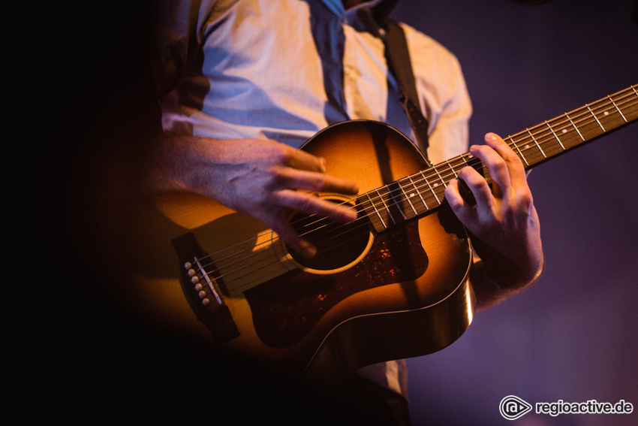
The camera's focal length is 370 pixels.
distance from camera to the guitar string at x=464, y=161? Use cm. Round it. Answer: 53 centimetres
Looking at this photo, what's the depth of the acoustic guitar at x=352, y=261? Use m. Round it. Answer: 0.49 metres
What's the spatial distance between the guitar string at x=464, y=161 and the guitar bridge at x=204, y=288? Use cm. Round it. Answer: 39 centimetres
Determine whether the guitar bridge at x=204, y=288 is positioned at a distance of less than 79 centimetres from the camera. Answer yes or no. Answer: Yes
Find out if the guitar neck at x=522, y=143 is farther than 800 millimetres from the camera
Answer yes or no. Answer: No
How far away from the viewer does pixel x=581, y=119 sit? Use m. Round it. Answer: 0.54 metres
